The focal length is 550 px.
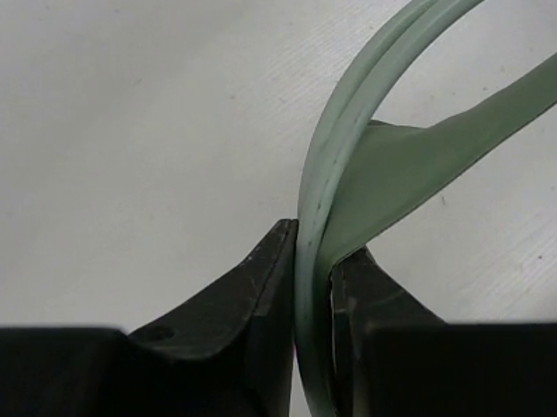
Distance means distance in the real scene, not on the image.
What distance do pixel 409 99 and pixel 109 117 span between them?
256 millimetres

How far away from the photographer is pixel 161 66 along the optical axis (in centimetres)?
47.3

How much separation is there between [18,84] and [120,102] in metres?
0.086

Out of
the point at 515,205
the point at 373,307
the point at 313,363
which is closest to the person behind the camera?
the point at 373,307

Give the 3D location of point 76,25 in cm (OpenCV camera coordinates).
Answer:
(-17.1, -15.6, 47.8)

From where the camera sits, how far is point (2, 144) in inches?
18.96

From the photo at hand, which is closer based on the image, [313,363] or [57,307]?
[313,363]

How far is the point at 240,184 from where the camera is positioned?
18.47 inches

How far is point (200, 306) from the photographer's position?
85 mm

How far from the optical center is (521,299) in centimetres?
45.3

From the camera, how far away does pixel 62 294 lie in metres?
0.479

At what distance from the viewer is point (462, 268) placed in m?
0.457

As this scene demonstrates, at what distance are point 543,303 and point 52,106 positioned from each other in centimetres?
45.1

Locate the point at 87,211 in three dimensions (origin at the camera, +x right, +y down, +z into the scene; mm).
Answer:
(-157, 1, 477)

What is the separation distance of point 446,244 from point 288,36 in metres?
0.225

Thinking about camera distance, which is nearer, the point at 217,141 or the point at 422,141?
the point at 422,141

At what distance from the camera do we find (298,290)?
0.369ft

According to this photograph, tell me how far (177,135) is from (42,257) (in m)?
0.149

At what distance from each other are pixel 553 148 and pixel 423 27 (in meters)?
0.389

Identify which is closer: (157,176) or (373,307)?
(373,307)

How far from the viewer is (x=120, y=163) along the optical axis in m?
0.475

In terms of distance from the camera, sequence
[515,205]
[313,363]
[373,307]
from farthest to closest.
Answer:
[515,205]
[313,363]
[373,307]

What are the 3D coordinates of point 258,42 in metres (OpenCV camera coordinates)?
(-0.016, -0.143, 0.468)
